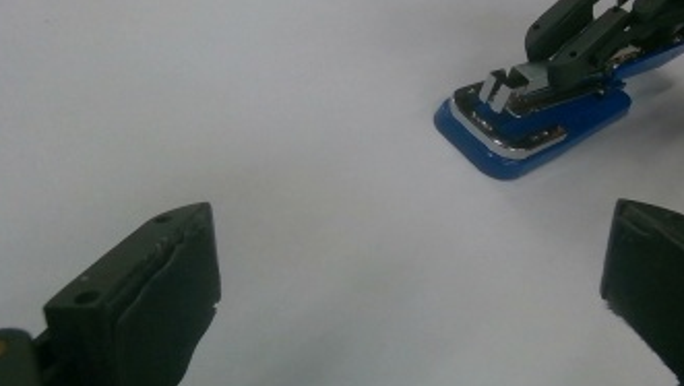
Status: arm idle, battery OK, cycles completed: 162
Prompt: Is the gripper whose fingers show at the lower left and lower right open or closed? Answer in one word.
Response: Open

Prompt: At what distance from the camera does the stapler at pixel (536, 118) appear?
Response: 23 cm

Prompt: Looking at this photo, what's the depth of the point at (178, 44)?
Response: 26 cm

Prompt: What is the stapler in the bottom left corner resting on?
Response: It's at the top right, on a pale surface.

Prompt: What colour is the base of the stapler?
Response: Blue

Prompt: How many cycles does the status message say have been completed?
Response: The status message says 162 cycles have been completed.

